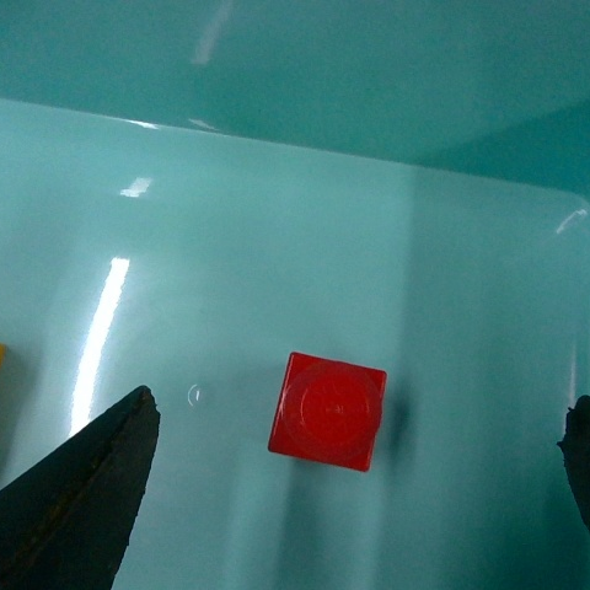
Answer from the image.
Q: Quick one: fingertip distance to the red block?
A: 39 millimeters
